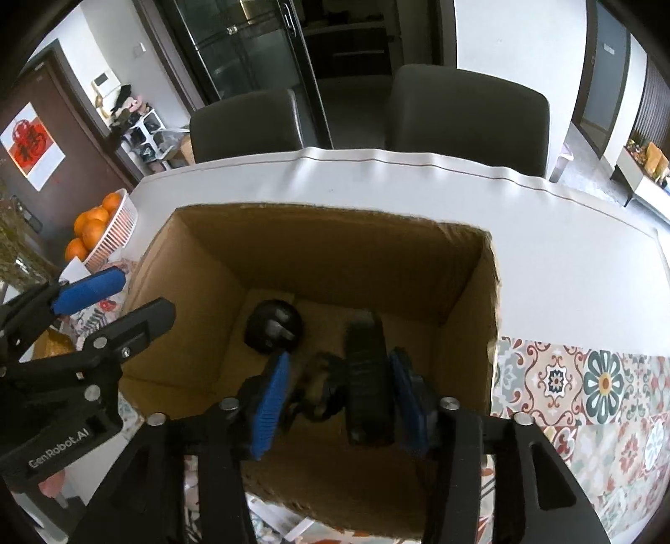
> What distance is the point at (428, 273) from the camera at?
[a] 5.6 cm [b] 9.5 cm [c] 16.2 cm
[c] 16.2 cm
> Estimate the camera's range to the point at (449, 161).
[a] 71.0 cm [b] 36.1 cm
[b] 36.1 cm
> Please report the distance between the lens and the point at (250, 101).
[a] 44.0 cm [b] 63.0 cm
[a] 44.0 cm
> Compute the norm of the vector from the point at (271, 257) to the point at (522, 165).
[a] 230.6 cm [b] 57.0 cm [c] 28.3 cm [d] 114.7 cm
[b] 57.0 cm
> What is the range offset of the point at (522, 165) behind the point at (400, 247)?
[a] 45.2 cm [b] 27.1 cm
[b] 27.1 cm
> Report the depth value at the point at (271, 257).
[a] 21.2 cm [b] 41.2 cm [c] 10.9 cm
[a] 21.2 cm
